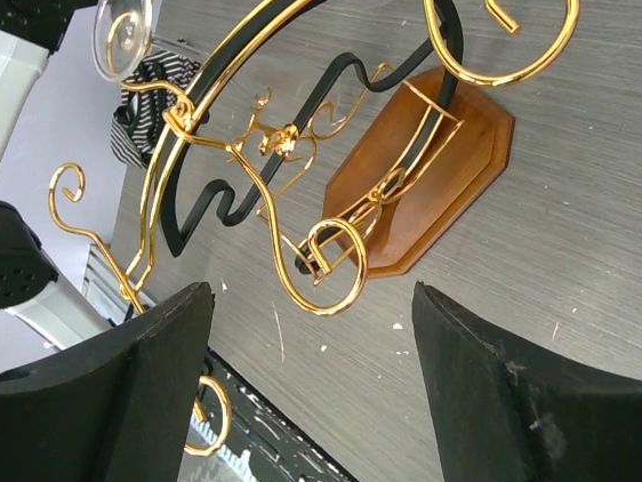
Checking: how far is the spot at <540, 205> from my camera right now? Answer in a sentence.
Answer: The range from the camera to the spot at <540, 205> is 396mm.
Between the spot at <633, 292> and the spot at <635, 54>, how far is it? Answer in a sentence.
Answer: As the crow flies, the spot at <635, 54> to the spot at <633, 292> is 189mm.
Give the depth of the spot at <633, 292> relative to the camera. Tell me briefly.
Answer: The spot at <633, 292> lies at roughly 357mm from the camera.
The spot at <546, 168> — depth? Tell me briefly.
Answer: The spot at <546, 168> sits 392mm from the camera.
the depth at the spot at <635, 54>? Answer in a sentence.
Answer: The spot at <635, 54> has a depth from the camera of 350mm.
Estimate depth: the spot at <407, 439>. Answer in a sentence.
Answer: The picture puts the spot at <407, 439> at a depth of 483mm.
